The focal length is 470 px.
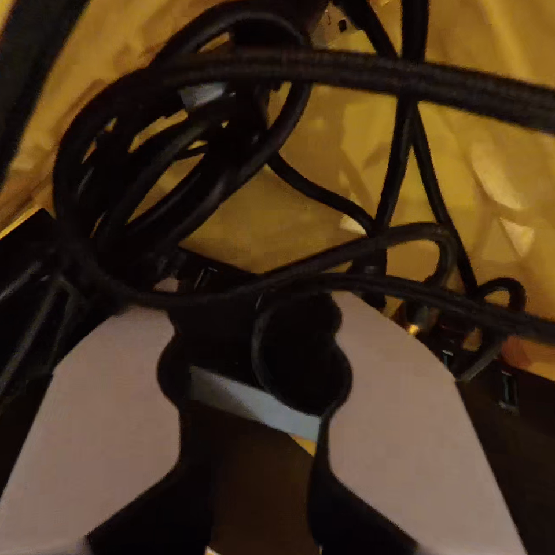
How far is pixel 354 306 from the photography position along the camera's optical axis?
0.380 feet

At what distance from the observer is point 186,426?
0.077 meters

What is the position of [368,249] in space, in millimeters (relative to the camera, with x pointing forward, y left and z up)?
(121, -23, 6)

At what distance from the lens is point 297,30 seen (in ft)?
0.300

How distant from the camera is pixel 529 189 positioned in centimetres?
11.8

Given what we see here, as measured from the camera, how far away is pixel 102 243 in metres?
0.103

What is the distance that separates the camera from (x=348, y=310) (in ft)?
0.374

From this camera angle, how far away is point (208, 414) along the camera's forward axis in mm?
159

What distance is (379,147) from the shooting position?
15.3 centimetres

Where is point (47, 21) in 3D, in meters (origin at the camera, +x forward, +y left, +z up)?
(0.050, 0.024, 0.026)

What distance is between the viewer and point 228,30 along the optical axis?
90mm
